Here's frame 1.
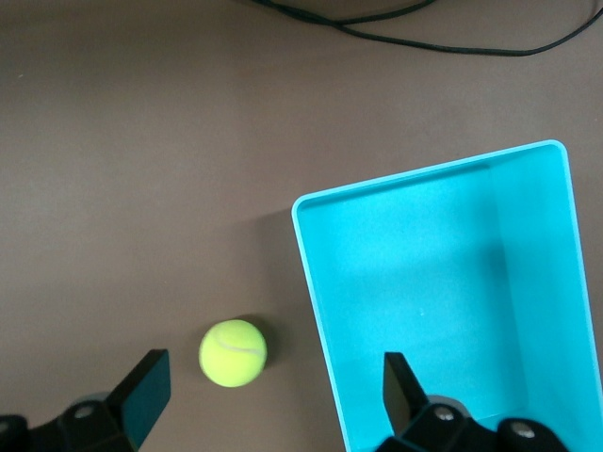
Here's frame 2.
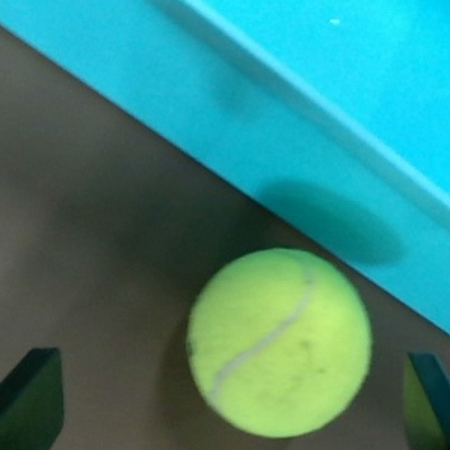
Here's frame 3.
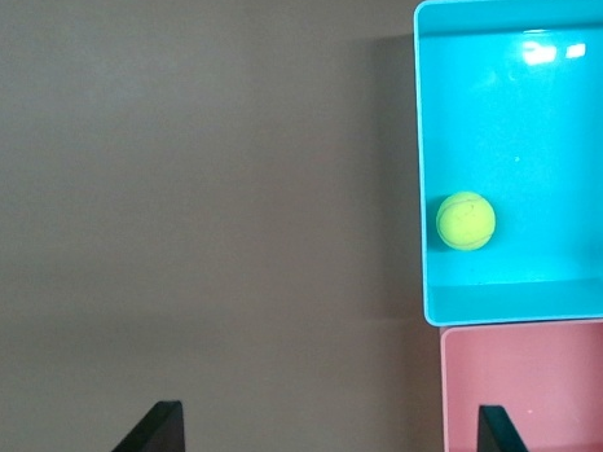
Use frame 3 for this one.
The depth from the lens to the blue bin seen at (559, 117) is 579 millimeters.
